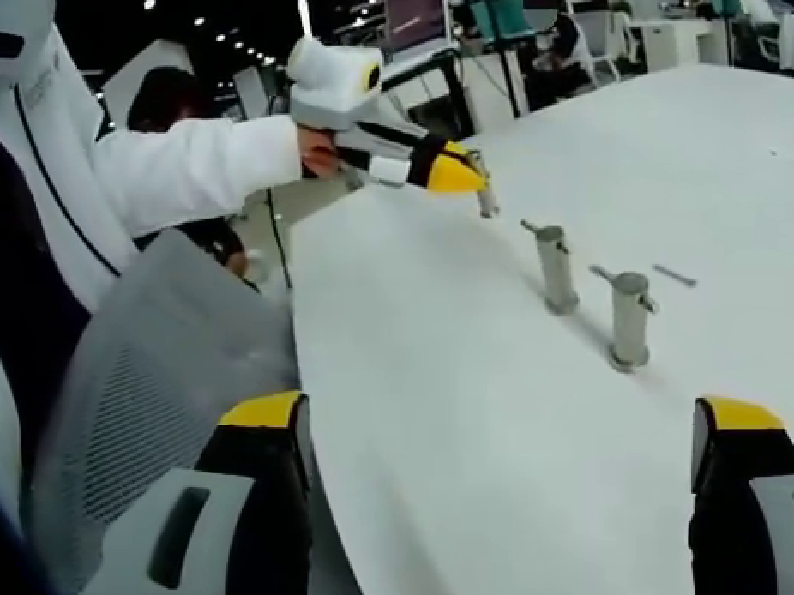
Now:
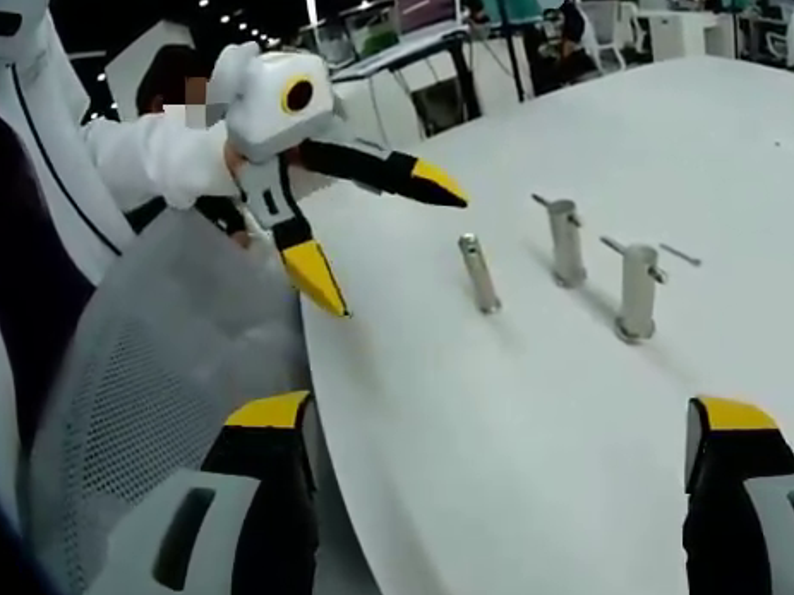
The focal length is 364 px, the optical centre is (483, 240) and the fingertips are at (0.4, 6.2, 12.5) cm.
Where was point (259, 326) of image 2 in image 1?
[255, 351]
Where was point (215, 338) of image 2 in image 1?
[210, 361]
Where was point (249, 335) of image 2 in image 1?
[245, 359]
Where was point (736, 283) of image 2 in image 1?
[732, 303]
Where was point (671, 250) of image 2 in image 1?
[665, 272]
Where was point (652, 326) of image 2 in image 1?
[645, 353]
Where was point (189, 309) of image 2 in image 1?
[185, 333]
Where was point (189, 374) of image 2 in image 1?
[187, 395]
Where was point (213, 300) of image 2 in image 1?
[208, 324]
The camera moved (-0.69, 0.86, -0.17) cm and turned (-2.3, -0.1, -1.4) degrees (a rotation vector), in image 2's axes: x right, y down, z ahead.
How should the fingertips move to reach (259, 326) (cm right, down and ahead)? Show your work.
Match in image 1: (255, 351)
Lens distortion: too large to triangulate
Depth ≈ 27.3 cm
Right of the camera ≈ -19.9 cm
Down from the camera ≈ 7.7 cm
Offset = (right, down, depth) - fingertips = (-19.9, 7.7, 27.3) - (0.4, 6.2, 12.5) = (-20.3, 1.5, 14.8) cm
Between the fingers? no
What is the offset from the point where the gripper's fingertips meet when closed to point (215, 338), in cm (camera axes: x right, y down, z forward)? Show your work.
Match in image 1: (210, 361)
Lens distortion: too large to triangulate
Depth ≈ 21.8 cm
Right of the camera ≈ -20.9 cm
Down from the camera ≈ 7.6 cm
Offset = (right, down, depth) - fingertips = (-20.9, 7.6, 21.8) - (0.4, 6.2, 12.5) = (-21.3, 1.4, 9.3) cm
Between the fingers? no
